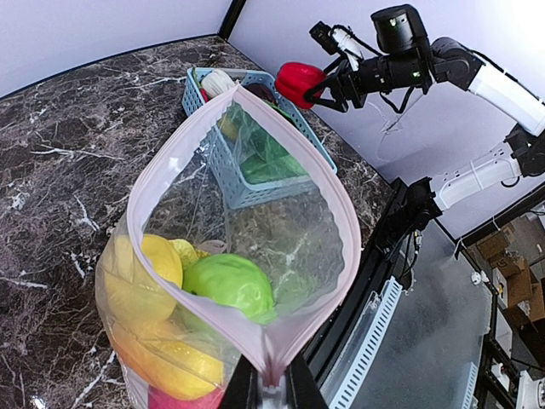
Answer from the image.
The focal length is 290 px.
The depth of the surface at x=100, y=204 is 389 mm.
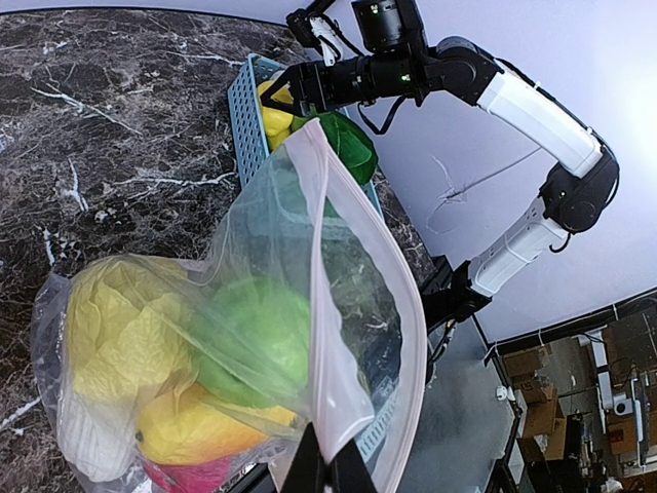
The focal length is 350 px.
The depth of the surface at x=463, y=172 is 751 mm.
